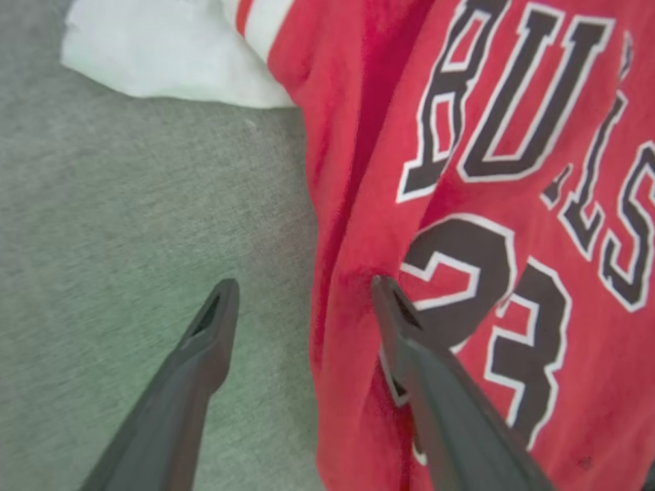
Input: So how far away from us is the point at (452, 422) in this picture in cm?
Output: Somewhere near 6.3 cm.
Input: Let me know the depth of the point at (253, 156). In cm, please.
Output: Approximately 12.2 cm.
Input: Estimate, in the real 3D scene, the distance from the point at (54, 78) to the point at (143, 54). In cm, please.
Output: ~3.2 cm
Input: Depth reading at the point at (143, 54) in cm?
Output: About 10.5 cm.
